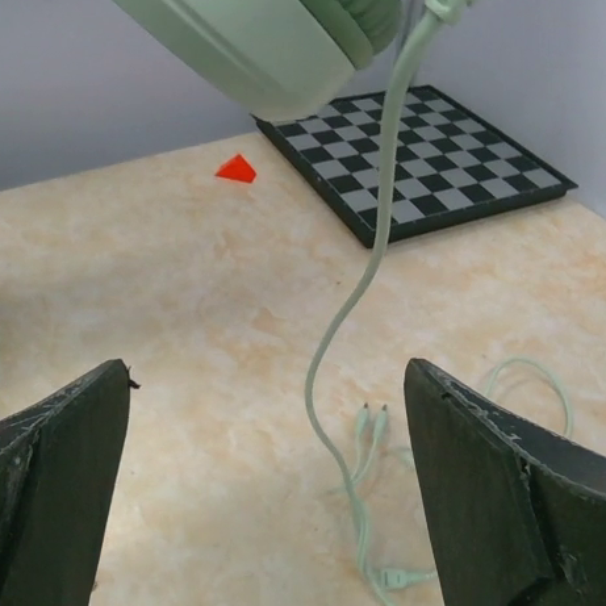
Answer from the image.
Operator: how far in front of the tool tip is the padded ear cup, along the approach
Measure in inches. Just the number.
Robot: 1.9
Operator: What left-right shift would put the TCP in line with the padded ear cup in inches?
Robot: right: 0.8
